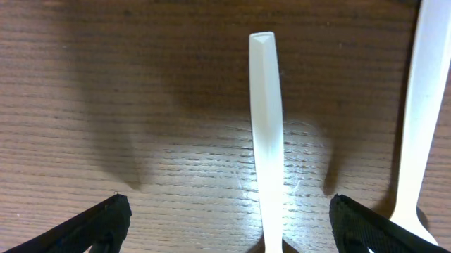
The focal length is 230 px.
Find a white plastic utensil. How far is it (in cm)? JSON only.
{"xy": [263, 67], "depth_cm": 7.9}
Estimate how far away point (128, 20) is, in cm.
7.5
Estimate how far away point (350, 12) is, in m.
0.07
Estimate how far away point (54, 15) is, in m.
0.08
